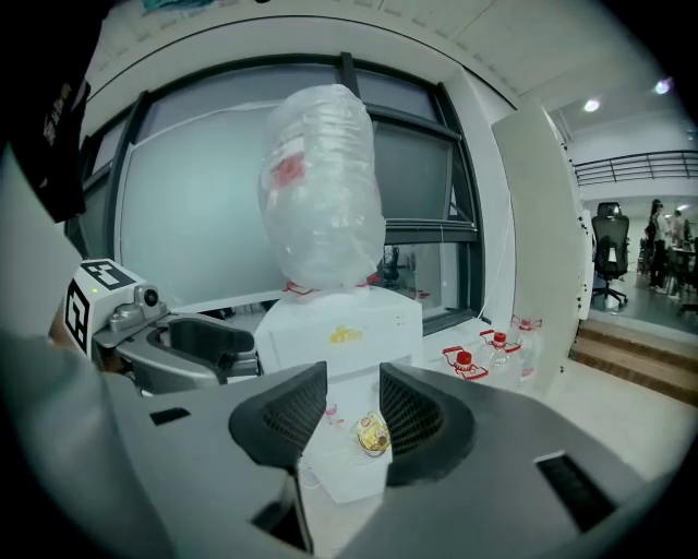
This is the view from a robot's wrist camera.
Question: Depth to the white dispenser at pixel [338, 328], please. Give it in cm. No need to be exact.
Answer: 26 centimetres.

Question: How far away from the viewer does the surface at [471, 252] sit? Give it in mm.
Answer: 1210 millimetres.

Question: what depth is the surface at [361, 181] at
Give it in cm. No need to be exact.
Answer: 28 centimetres.

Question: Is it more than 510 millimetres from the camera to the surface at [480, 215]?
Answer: Yes.

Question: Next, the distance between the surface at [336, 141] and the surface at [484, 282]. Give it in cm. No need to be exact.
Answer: 146 centimetres.

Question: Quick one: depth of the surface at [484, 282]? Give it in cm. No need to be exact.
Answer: 114 centimetres.

